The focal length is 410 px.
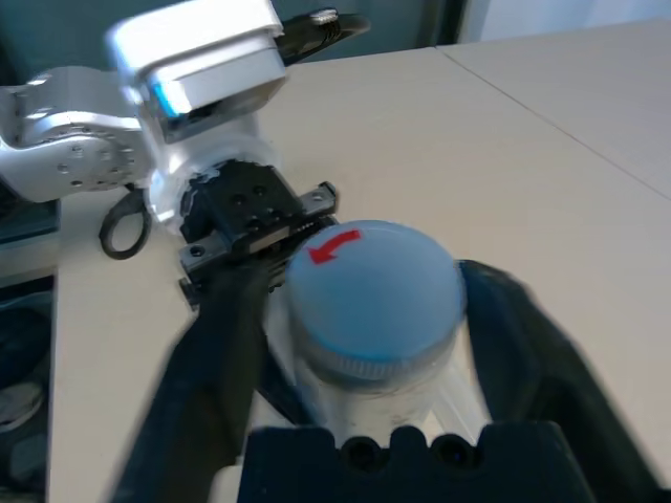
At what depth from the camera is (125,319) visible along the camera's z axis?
30.6 cm

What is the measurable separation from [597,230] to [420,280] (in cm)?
35.2

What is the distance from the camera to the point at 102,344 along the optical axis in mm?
289

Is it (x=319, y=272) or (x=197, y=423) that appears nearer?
(x=197, y=423)

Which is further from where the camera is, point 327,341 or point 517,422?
point 327,341

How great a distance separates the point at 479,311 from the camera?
0.11 meters

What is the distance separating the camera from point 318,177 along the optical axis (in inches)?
17.47

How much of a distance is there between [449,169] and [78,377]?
1.289 feet

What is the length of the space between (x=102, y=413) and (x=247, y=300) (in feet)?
0.70

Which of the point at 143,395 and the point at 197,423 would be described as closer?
the point at 197,423

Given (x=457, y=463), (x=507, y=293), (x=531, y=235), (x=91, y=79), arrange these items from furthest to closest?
(x=531, y=235) > (x=91, y=79) > (x=507, y=293) > (x=457, y=463)

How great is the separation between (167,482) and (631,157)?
583 millimetres

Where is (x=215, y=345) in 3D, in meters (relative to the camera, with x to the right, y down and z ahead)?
(-0.024, 0.020, 0.086)

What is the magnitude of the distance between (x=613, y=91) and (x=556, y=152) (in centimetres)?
24.4

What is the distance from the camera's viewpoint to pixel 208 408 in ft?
0.26

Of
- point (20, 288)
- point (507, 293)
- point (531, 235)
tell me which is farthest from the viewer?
point (20, 288)

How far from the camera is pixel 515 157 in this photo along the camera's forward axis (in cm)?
47.7

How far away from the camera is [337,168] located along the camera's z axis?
0.46 meters

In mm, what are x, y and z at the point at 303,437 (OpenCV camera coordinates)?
(-4, 29, 64)

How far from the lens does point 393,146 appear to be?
1.620ft

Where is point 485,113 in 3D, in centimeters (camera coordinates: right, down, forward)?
(21.3, -18.8, 56.0)

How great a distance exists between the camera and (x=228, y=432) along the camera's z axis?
8.3cm

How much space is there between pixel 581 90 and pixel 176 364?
0.73m
